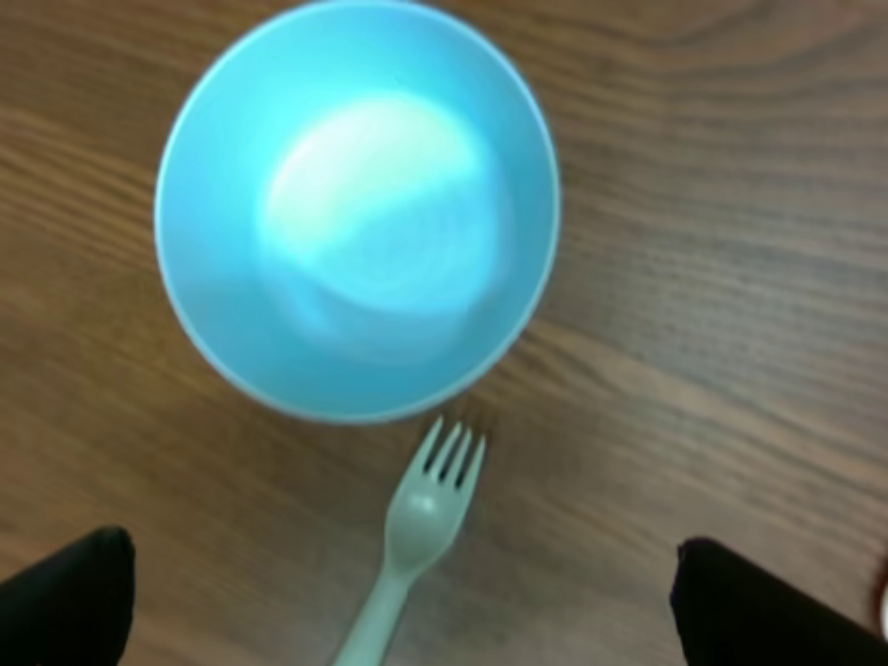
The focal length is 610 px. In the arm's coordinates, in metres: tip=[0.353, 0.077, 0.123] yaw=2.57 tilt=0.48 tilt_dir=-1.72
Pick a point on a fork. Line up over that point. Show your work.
Fork: pixel (430, 502)
Spot straight below the gripper: (478, 431)
Gap right in the picture ≈ -0.016 m
Gap up in the picture ≈ -0.025 m
Picture right, in the arm's axes = (cos(yaw), sin(yaw)) = (cos(2.57), sin(2.57)) = (-0.841, 0.541)
Picture up, in the arm's axes = (-sin(yaw), cos(yaw)) = (-0.541, -0.841)
Move = gap right · picture right + gap up · picture up = -0.016 · (-0.841, 0.541) + (-0.025) · (-0.541, -0.841) = (0.027, 0.012) m
Target = tip + move = (0.353, 0.077) + (0.027, 0.012) = (0.380, 0.089) m
Distance to move = √(0.027² + 0.012²) = 0.030 m
Lined up to begin with (within 0.02 m)? 0.030 ≥ 0.02, so no
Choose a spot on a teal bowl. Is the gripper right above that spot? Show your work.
Teal bowl: pixel (359, 200)
Spot straight below the gripper: (478, 431)
Gap right in the picture ≈ -0.044 m
Gap up in the picture ≈ 0.082 m
Picture right, in the arm's axes = (cos(yaw), sin(yaw)) = (cos(2.57), sin(2.57)) = (-0.841, 0.541)
Picture up, in the arm's axes = (-sin(yaw), cos(yaw)) = (-0.541, -0.841)
Move = gap right · picture right + gap up · picture up = -0.044 · (-0.841, 0.541) + 0.082 · (-0.541, -0.841) = (-0.007, -0.093) m
Target = tip + move = (0.353, 0.077) + (-0.007, -0.093) = (0.346, -0.016) m
Distance to move = √((-0.007)² + (-0.093)²) = 0.093 m
Lined up (within 0.02 m)? 0.093 ≥ 0.02, so no
